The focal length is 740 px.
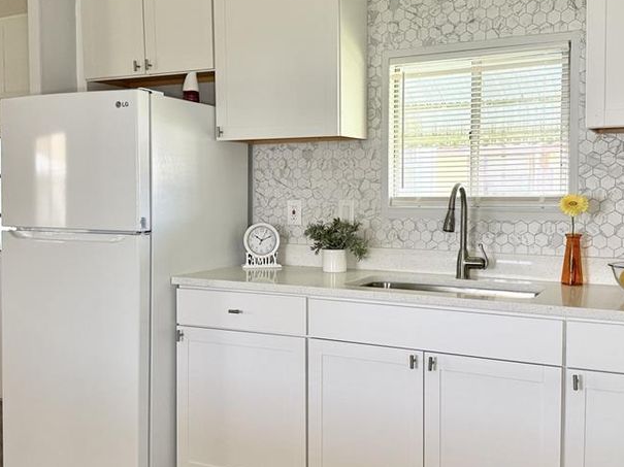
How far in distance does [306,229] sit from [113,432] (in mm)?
1231

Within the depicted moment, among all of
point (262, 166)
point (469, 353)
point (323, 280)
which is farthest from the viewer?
point (262, 166)

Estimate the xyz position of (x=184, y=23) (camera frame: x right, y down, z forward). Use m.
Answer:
(-0.59, -0.97, 3.37)

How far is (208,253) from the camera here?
332cm

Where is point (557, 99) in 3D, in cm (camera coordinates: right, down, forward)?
(100, -55, 301)

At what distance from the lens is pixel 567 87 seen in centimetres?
297

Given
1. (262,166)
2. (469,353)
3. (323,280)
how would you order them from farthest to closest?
(262,166) > (323,280) > (469,353)

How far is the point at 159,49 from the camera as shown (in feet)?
11.3

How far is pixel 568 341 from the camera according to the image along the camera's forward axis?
2.39 meters

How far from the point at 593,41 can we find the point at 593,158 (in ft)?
1.60

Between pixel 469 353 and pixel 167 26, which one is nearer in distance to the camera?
pixel 469 353

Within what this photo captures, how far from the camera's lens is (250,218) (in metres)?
3.66

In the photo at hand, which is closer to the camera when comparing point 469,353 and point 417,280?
point 469,353

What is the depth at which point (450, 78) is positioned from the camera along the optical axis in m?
3.21

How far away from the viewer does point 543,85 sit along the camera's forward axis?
3.03 m

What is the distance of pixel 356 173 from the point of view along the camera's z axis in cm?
338

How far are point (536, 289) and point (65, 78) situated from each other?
7.91 feet

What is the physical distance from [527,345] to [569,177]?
33.2 inches

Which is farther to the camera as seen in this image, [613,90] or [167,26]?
[167,26]

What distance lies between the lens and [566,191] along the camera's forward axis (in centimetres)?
299

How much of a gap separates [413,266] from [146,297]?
116 centimetres

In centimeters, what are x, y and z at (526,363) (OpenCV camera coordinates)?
(71, 43, 246)

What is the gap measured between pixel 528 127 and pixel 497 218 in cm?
40
